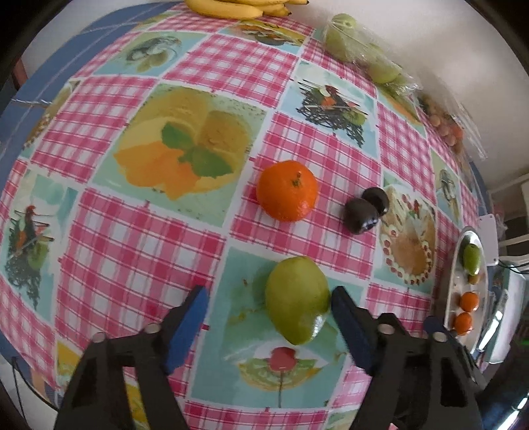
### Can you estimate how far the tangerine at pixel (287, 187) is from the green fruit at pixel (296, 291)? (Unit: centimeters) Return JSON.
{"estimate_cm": 5.8}

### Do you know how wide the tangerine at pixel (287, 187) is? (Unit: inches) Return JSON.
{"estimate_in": 1.5}

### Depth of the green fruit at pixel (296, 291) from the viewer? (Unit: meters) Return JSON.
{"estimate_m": 0.102}

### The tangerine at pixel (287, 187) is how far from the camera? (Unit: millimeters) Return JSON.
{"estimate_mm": 113}

